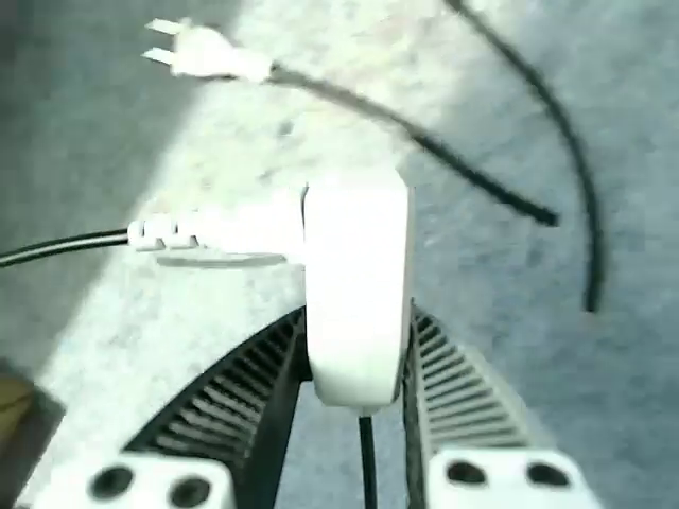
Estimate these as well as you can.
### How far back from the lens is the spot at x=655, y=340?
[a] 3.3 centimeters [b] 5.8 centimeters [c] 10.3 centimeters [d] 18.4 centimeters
d

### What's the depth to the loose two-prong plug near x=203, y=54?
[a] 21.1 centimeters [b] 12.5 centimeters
a

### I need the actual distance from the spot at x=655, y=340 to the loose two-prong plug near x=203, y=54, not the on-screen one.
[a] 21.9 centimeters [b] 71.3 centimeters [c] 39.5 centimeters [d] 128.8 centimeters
a

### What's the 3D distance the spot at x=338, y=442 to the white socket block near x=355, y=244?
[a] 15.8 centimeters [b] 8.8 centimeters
a

